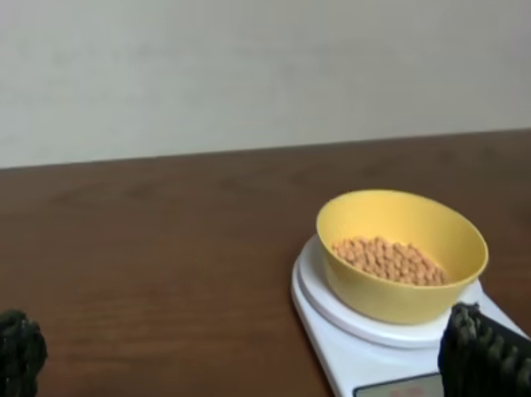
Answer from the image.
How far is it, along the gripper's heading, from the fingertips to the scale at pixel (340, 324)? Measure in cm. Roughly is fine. ~16 cm.
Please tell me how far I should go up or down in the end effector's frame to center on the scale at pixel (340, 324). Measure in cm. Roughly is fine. Down by 15 cm.
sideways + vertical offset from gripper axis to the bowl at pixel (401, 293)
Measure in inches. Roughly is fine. Right by 4 in, down by 4 in.
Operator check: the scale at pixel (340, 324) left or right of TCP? Right.
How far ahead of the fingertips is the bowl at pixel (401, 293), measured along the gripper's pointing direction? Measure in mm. ~140 mm.
